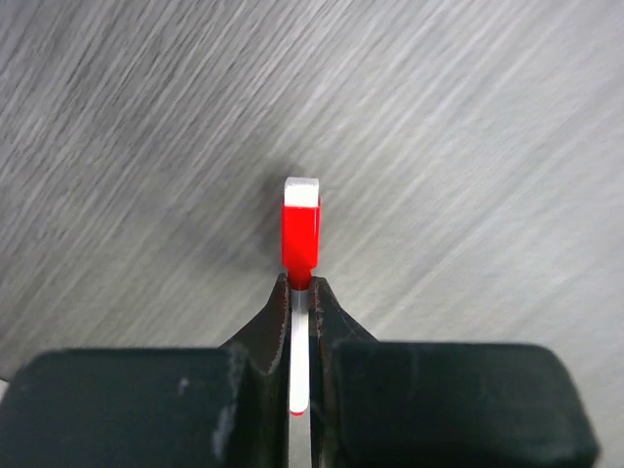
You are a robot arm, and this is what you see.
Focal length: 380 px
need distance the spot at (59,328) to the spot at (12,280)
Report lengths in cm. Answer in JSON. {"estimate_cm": 2.6}
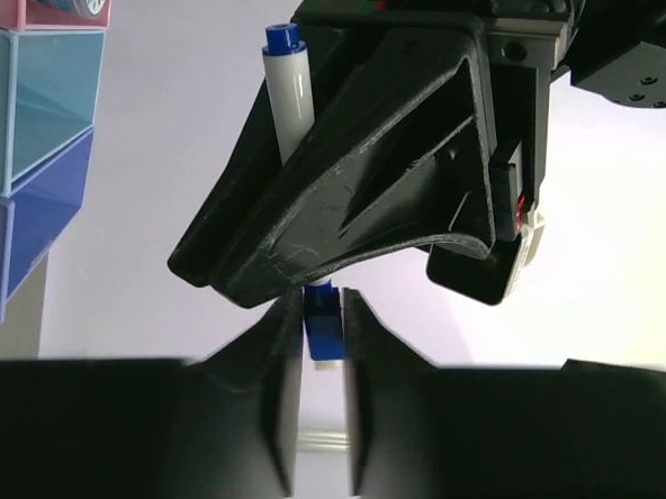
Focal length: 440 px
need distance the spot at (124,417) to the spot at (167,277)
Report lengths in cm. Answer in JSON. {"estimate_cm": 62.9}
